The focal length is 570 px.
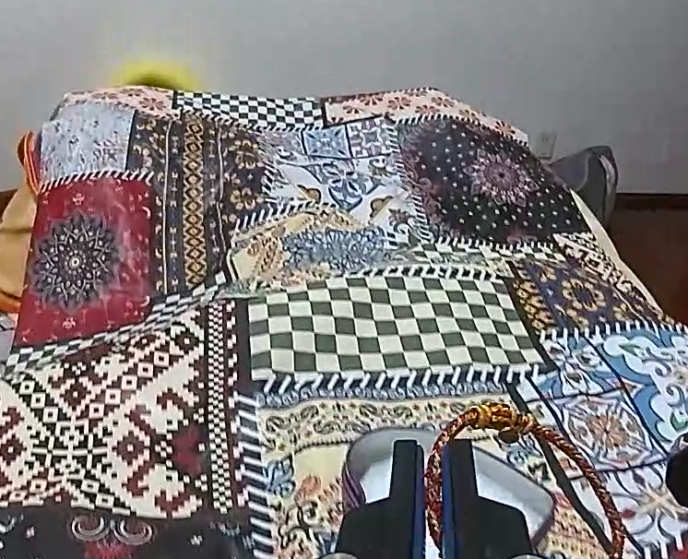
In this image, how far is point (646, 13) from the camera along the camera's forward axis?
5.068 feet

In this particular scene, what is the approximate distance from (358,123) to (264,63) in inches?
27.87

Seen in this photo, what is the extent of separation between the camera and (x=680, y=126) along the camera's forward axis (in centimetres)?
184.1

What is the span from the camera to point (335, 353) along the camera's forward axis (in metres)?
0.37

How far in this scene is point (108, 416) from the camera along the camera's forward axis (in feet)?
1.01

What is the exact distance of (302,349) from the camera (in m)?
0.36

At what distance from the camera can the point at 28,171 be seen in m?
0.65

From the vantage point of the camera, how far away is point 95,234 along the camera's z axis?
60.3cm

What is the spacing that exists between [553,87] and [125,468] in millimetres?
1731

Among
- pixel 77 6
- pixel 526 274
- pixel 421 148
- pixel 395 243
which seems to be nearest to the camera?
pixel 526 274

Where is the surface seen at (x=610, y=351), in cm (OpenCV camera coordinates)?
(20.0, 5.4, 39.2)

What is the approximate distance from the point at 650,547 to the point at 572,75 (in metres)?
1.71

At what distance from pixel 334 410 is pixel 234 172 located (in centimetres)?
43.8

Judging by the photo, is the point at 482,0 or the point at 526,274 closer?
the point at 526,274

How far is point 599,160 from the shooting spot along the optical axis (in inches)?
62.74

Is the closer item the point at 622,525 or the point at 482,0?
the point at 622,525

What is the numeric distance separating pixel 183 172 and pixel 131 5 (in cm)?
87.6

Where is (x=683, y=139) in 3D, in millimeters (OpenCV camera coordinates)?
(1298, -572, 1878)

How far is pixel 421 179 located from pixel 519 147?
0.19 metres

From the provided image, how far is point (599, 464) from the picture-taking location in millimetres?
296

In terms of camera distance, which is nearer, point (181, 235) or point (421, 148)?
point (181, 235)

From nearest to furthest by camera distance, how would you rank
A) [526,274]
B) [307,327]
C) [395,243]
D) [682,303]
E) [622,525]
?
[622,525]
[307,327]
[526,274]
[395,243]
[682,303]

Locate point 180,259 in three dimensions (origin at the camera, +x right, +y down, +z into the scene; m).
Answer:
(-0.184, -0.023, 0.619)
